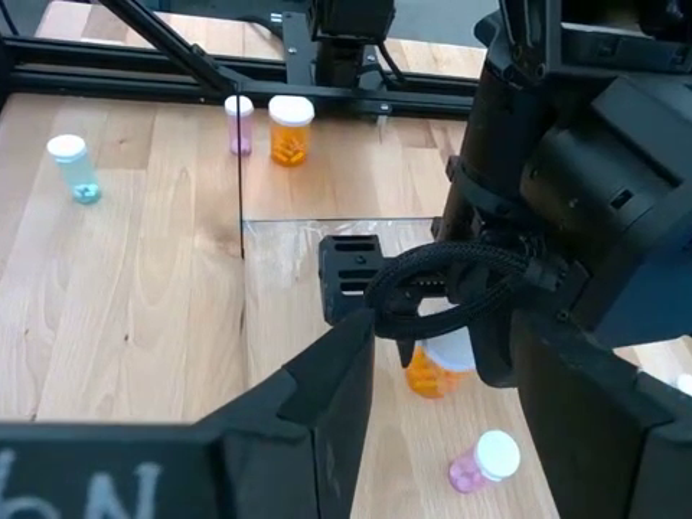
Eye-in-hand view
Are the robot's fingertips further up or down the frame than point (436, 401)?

Up.

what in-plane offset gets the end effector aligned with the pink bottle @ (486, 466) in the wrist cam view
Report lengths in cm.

Right by 4.1 cm, down by 15.1 cm.

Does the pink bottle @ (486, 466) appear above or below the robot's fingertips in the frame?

Below.

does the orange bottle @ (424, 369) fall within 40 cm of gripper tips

Yep.

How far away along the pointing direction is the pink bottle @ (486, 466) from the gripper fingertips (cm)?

11.3 cm.

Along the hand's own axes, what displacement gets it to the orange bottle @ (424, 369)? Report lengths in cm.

Right by 0.9 cm, down by 13.9 cm, forward by 19.2 cm.

